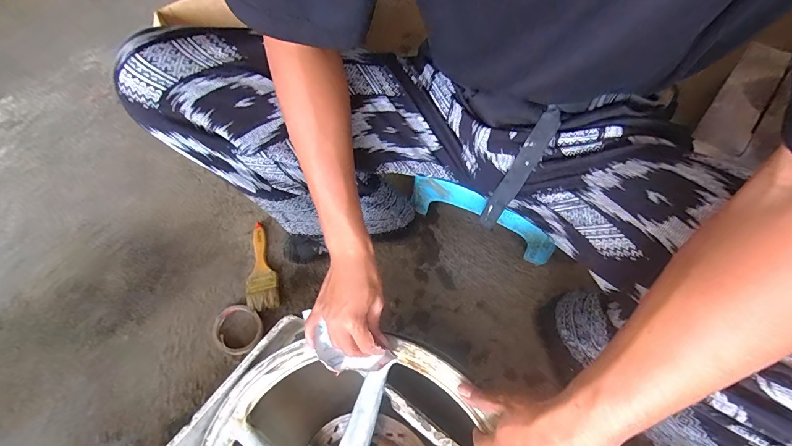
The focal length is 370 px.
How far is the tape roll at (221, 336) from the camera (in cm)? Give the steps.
Edge pixels: (236, 304), (236, 356)
Actual size across the view ≈ 9.5 cm
Size in the image = 356 - 304 = 52 px
Depth = focal length * actual size / size in the image = 370 * 9.5 / 52 = 67.6 cm
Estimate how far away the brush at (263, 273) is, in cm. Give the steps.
Edge pixels: (258, 221), (263, 310)
Actual size across the view ≈ 17.3 cm
Size in the image = sqrt((263 - 258)^2 + (310 - 221)^2) = 89 px
Depth = focal length * actual size / size in the image = 370 * 17.3 / 89 = 71.9 cm
